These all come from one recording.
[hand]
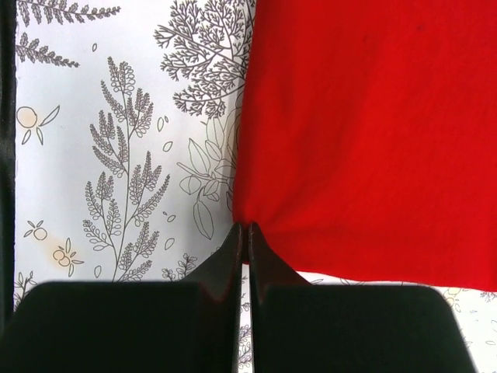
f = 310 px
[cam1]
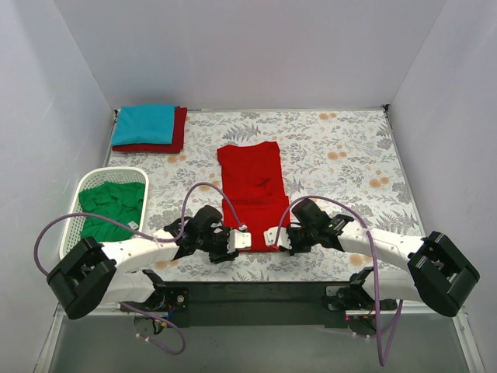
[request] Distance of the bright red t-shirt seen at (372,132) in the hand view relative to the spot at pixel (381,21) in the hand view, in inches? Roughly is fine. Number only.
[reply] 2
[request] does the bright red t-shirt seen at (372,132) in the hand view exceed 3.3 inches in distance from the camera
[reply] yes
